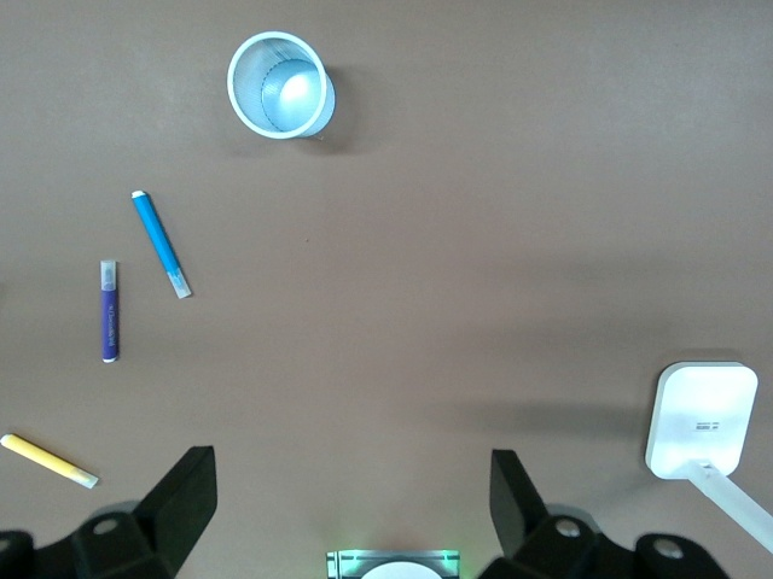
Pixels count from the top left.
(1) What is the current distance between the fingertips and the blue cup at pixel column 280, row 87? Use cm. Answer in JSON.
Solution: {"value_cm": 44.1}
